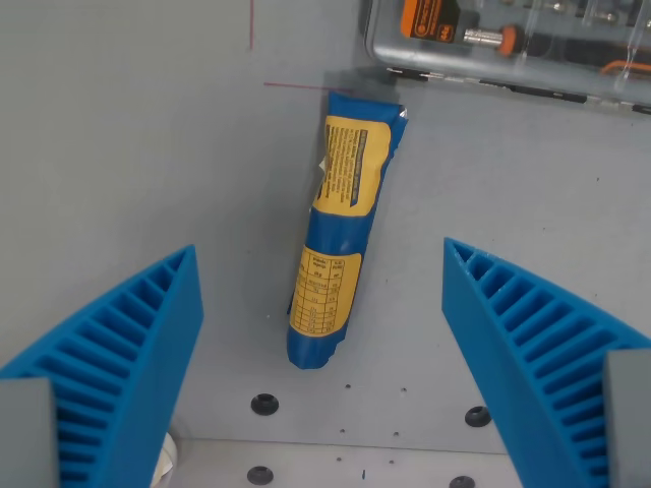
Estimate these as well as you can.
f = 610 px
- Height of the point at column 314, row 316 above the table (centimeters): 3.6
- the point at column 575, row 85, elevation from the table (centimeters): 2.3
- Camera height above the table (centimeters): 31.9
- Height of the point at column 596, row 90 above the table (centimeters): 2.2
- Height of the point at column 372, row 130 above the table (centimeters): 2.8
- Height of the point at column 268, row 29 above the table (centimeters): 0.0
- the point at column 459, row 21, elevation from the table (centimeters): 2.4
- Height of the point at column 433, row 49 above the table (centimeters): 2.4
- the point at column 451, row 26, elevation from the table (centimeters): 2.5
